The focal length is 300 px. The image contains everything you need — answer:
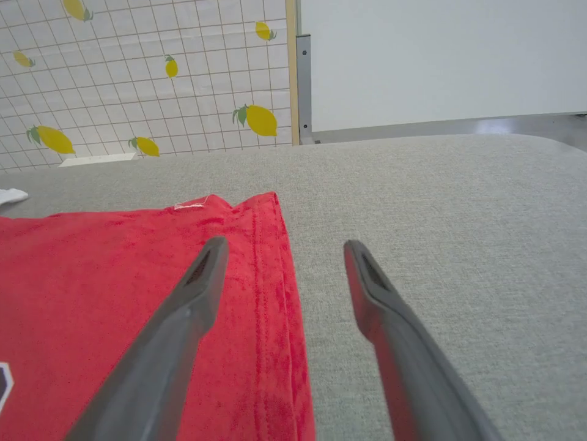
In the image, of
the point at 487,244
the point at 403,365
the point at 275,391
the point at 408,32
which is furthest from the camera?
the point at 408,32

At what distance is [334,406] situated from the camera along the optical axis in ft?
0.45

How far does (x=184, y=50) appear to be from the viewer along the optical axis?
2.306ft

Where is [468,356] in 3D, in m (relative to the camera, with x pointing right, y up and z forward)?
(0.087, -0.068, 0.155)

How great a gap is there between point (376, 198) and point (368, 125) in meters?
0.86

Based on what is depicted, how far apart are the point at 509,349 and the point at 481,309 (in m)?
0.02

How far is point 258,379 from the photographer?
14.3cm

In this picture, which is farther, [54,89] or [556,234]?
[54,89]

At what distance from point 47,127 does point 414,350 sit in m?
1.05

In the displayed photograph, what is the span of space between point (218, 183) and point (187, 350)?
0.23m

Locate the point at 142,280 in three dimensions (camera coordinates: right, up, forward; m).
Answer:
(-0.099, -0.039, 0.192)

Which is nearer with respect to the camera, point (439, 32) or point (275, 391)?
point (275, 391)

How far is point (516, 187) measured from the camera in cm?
27.4

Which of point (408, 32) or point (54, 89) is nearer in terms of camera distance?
point (54, 89)

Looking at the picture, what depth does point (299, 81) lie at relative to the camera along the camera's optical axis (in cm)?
88.5

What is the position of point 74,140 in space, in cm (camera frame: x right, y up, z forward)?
(-63.0, 23.0, 82.0)

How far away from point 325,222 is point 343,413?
0.13m

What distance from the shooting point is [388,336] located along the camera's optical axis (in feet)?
0.24

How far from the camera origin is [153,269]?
200mm

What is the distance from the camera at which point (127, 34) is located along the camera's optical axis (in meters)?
0.67

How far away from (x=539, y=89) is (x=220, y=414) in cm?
131.6

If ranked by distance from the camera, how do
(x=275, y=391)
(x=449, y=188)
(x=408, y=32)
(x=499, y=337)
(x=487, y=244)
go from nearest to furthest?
(x=275, y=391)
(x=499, y=337)
(x=487, y=244)
(x=449, y=188)
(x=408, y=32)

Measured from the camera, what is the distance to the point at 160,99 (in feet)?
2.53
